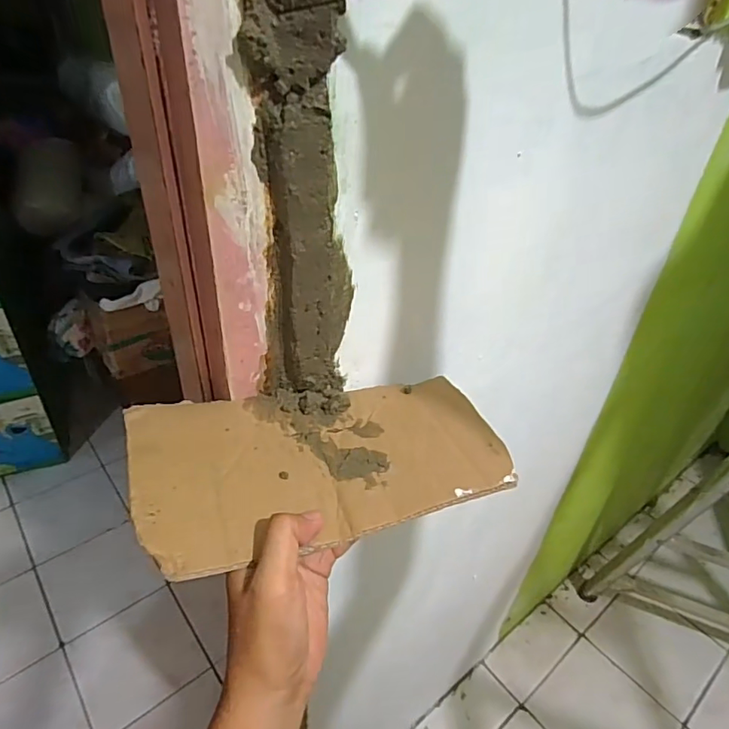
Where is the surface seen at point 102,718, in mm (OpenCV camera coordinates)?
(-706, 954, 1382)

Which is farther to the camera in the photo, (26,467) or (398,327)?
(26,467)

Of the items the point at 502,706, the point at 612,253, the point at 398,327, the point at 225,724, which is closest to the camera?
the point at 225,724

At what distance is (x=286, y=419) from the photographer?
1.294ft

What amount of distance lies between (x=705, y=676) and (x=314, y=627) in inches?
68.76

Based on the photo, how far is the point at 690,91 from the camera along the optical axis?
1.900ft

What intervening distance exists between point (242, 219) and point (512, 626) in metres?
1.567

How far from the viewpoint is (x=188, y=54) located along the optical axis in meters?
0.260

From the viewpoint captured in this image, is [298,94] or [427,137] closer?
[298,94]

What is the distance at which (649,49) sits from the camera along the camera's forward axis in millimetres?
472

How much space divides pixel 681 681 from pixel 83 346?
7.427 ft

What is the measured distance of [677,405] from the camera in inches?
66.22

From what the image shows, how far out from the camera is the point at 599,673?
148.1 cm

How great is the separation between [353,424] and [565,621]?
1.528 m

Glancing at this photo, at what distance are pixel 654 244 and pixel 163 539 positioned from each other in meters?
0.719

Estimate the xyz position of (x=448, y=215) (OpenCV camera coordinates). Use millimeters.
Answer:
(68, -121, 415)

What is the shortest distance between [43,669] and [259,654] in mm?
1586

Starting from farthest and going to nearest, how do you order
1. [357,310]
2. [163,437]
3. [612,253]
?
[612,253]
[357,310]
[163,437]

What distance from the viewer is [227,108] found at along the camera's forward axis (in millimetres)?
286

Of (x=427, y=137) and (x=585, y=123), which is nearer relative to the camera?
(x=427, y=137)

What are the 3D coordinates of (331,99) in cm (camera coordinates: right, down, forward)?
(-1.9, -15.6, 30.1)

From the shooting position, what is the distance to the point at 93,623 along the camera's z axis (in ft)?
4.945

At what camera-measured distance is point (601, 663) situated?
1.481 m
